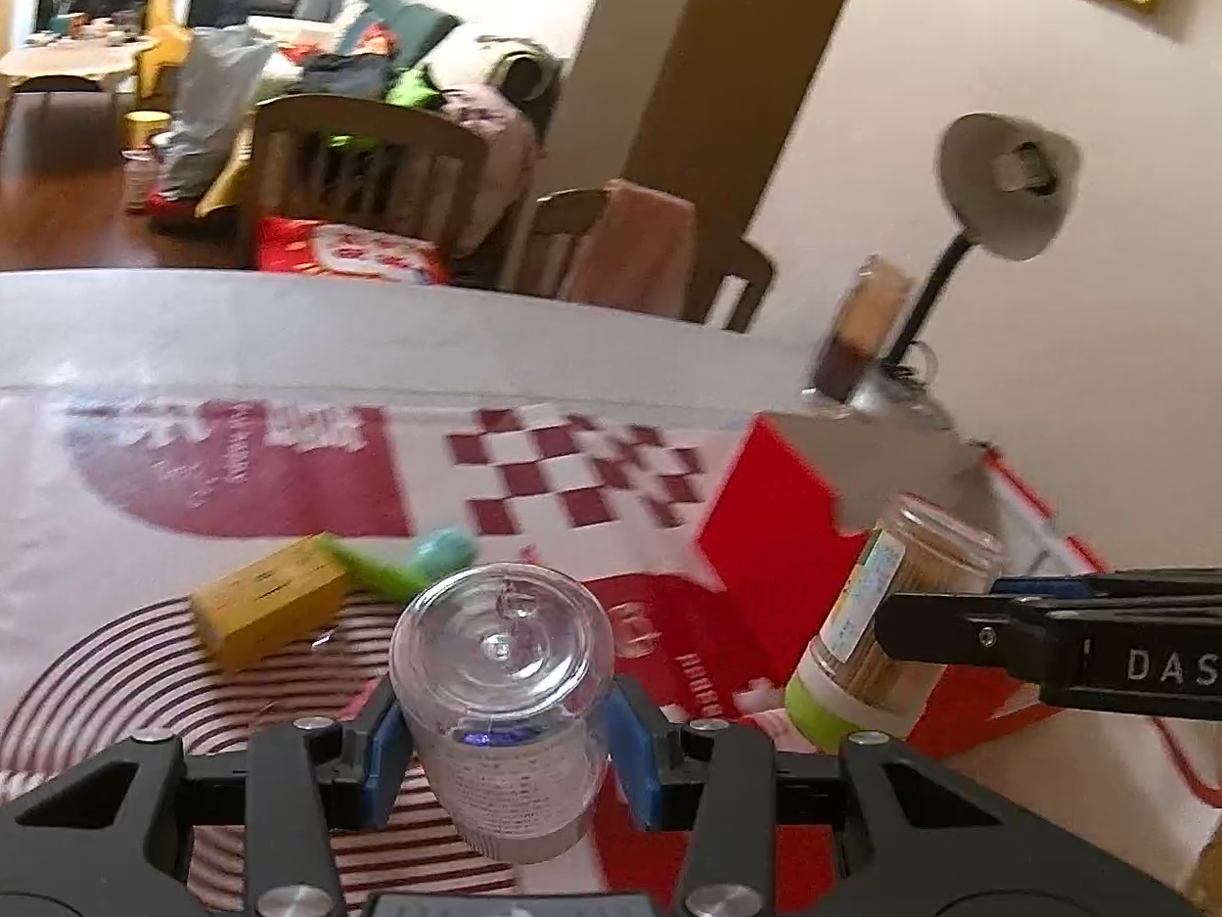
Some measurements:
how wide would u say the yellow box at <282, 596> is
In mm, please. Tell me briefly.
40 mm or so.
